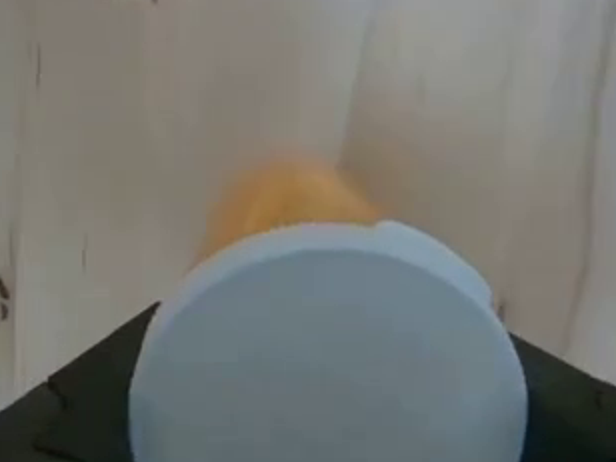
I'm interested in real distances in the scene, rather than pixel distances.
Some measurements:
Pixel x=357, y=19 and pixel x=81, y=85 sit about 61 mm from each other.
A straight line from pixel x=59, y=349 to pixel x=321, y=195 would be 72 mm long.
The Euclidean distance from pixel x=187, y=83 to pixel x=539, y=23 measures 76 mm.
